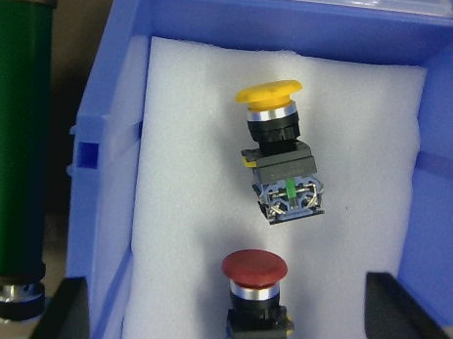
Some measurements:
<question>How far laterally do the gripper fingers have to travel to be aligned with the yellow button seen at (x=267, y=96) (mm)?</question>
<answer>31 to the right</answer>
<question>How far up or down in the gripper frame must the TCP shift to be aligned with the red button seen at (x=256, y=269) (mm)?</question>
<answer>39 down</answer>
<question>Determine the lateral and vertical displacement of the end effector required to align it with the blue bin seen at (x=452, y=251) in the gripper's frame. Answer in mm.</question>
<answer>128 to the right, 22 down</answer>
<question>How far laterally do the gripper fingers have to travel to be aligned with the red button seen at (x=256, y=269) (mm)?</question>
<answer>26 to the right</answer>
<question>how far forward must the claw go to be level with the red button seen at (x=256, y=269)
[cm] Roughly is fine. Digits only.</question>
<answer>10</answer>
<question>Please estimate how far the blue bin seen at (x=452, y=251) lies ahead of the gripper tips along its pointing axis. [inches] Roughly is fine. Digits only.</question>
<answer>3</answer>
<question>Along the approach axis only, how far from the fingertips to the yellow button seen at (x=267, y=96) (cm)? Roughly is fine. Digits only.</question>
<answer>10</answer>
